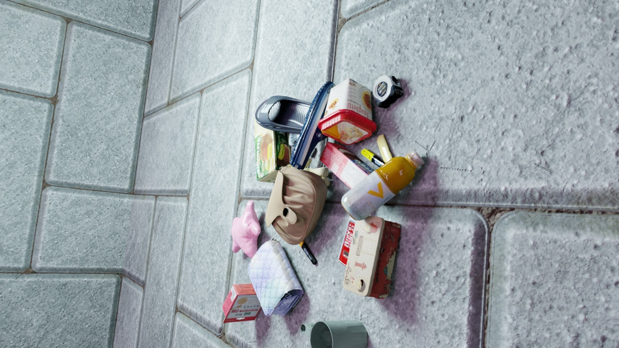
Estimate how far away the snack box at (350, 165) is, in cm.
106.8
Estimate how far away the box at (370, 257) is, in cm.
96.2
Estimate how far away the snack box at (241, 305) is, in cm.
135.3
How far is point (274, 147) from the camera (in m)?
1.37
